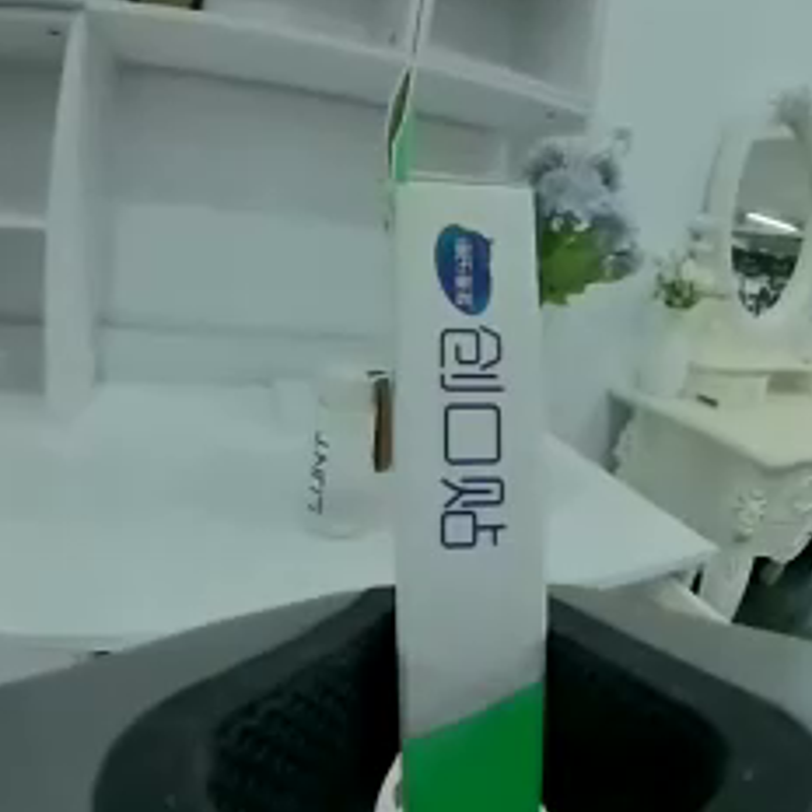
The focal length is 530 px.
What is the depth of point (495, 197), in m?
0.098
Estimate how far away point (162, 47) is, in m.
0.623
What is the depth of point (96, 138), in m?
0.628
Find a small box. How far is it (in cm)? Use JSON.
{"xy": [467, 243], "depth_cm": 9.6}
